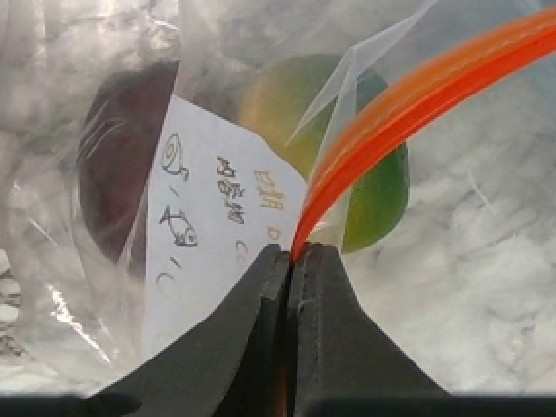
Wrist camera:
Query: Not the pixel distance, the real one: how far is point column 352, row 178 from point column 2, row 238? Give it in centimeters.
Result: Roughly 25.0 cm
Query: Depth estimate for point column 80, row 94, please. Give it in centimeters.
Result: Roughly 33.7 cm
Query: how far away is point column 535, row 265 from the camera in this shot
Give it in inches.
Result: Roughly 14.3 in
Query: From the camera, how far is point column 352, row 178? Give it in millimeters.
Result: Roughly 133 mm
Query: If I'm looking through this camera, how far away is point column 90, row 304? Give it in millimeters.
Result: Roughly 351 mm
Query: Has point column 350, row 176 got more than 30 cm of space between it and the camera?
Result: No
